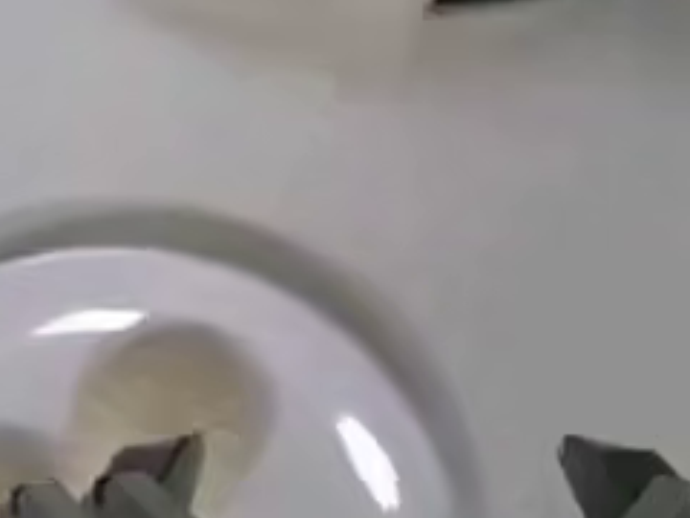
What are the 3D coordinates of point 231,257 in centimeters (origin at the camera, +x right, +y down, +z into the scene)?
(-5.3, -0.1, 43.9)

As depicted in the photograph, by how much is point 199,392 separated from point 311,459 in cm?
5.9

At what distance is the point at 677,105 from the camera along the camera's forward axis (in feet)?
1.59

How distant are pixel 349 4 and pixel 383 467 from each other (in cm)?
24.0

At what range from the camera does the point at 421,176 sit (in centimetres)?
45.9

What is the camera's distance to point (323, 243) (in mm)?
447

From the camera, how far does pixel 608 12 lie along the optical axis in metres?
0.48

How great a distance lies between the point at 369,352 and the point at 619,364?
0.13 m

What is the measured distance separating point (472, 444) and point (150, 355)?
0.16 meters

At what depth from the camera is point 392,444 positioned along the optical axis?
0.43m

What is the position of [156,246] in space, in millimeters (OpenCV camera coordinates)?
(-87, -6, 432)

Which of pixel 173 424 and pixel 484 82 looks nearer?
pixel 173 424

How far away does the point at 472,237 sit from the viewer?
46.1 cm

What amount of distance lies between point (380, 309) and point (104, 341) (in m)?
0.13

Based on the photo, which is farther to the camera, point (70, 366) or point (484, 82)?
point (484, 82)

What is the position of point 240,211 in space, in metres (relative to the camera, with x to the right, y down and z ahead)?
(-0.049, -0.022, 0.441)

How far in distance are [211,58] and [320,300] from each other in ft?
0.41

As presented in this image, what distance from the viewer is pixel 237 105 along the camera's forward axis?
0.45 m

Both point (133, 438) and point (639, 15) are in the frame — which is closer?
point (133, 438)

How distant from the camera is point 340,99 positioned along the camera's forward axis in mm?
455

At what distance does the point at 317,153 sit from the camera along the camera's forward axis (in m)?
0.45
